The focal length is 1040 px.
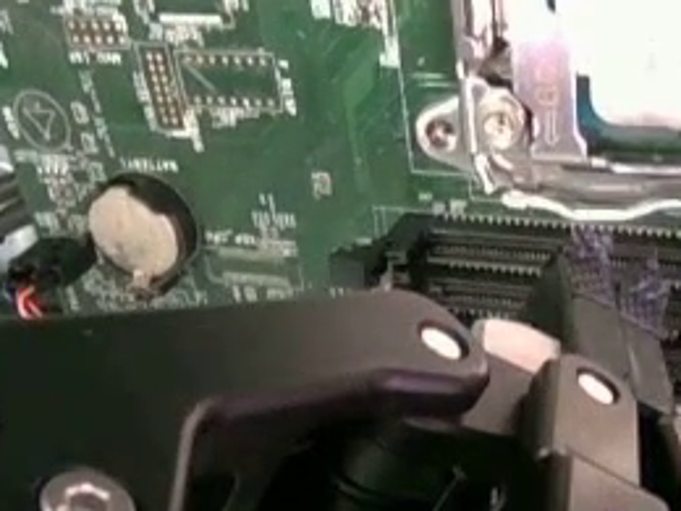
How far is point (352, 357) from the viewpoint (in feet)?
0.34

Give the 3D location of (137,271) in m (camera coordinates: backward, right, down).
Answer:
(-0.222, -0.041, 0.004)

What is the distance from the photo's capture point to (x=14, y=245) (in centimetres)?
26.4

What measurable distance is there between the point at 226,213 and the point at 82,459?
13.7 cm

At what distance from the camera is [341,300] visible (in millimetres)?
112

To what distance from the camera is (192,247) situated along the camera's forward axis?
0.22 m

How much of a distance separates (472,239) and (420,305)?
72mm

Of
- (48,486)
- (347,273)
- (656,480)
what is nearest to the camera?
(48,486)

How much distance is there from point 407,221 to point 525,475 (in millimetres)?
96

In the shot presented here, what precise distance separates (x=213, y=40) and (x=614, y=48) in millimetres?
74

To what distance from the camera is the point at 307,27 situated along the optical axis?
18.5 cm

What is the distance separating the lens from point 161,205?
21.2cm

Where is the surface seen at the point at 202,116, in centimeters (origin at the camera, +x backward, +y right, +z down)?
(-20.4, -2.5, -2.5)

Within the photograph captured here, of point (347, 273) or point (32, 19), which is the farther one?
point (32, 19)

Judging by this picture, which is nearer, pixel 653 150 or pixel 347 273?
pixel 653 150

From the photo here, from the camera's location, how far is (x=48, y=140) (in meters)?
0.22

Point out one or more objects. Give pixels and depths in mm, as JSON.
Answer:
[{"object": "green board", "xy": [252, 1], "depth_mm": 188}]

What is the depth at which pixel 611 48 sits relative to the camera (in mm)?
156
